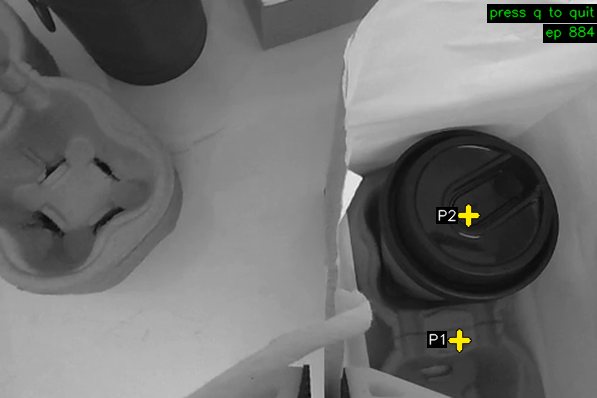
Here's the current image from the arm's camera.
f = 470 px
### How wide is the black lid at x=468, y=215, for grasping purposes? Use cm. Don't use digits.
eight centimetres

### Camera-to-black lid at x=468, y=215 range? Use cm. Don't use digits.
twenty-three centimetres

